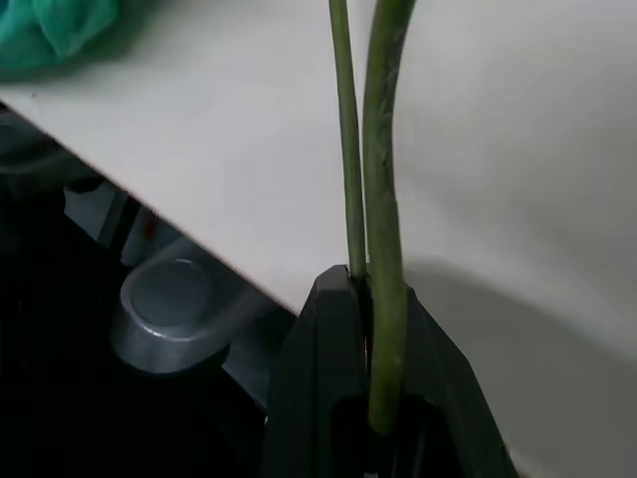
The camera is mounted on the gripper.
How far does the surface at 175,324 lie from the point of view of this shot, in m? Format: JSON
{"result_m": 0.25}
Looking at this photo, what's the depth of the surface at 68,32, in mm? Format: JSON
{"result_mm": 130}
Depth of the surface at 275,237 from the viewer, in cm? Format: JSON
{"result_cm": 12}
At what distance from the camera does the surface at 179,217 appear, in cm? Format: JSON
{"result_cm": 14}
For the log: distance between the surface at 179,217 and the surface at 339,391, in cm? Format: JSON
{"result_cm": 10}
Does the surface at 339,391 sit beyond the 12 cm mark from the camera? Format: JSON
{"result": false}
